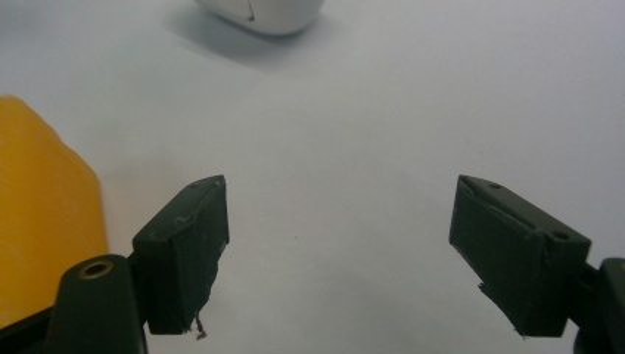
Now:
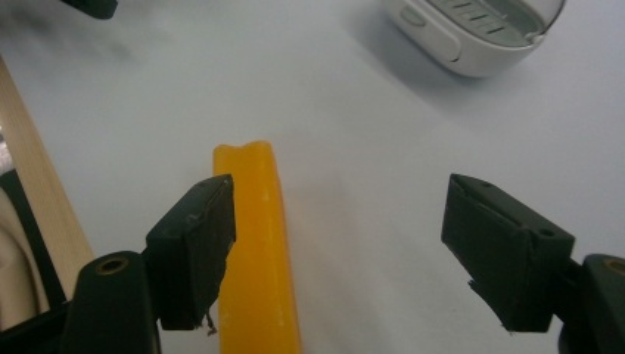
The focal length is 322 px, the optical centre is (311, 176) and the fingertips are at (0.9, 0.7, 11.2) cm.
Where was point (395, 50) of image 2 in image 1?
[214, 33]
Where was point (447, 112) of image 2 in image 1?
[269, 71]
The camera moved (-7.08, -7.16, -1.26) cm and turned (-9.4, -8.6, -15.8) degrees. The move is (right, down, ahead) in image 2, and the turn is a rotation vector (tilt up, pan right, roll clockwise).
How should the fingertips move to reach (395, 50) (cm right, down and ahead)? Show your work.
In image 1: (214, 33)
Lens distortion: small
With the camera's turn undone = (214, 33) rotated by (9.4, 8.6, 15.8) degrees = (310, -47)
Disparity in y = -47 - 50 = -97 px
Pixels from centre = -47 - 176 = -223 px
Depth = (focal length * move down - pixels from centre * move ahead) / disparity = (322 * (-7.16) - (-223) * (-1.26)) / (-97) = (-2305.52 - 280.98) / (-97) = -2586.5 / (-97) = 26.7 cm
Right of the camera = (x - centre x) * depth / focal length = (395 - 311) * 26.7 / 322 = 7.0 cm
Down from the camera = (y - centre y) * depth / focal length = (50 - 176) * 26.7 / 322 = -10.4 cm
Offset = (right, down, depth) - fingertips = (7.0, -10.4, 26.7) - (0.9, 0.7, 11.2) = (6.1, -11.1, 15.5) cm
Is that point where the fingertips would close? no
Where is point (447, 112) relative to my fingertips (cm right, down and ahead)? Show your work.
In image 1: (269, 71)
Lens distortion: small
With the camera's turn undone = (269, 71) rotated by (9.4, 8.6, 15.8) degrees = (356, 8)
Disparity in y = 8 - 112 = -104 px
Pixels from centre = 8 - 176 = -168 px
Depth = (focal length * move down - pixels from centre * move ahead) / disparity = (322 * (-7.16) - (-168) * (-1.26)) / (-104) = (-2305.52 - 211.68) / (-104) = -2517.2 / (-104) = 24.2 cm
Right of the camera = (x - centre x) * depth / focal length = (447 - 311) * 24.2 / 322 = 10.2 cm
Down from the camera = (y - centre y) * depth / focal length = (112 - 176) * 24.2 / 322 = -4.8 cm
Offset = (right, down, depth) - fingertips = (10.2, -4.8, 24.2) - (0.9, 0.7, 11.2) = (9.3, -5.5, 13.0) cm
Is that point where the fingertips would close? no
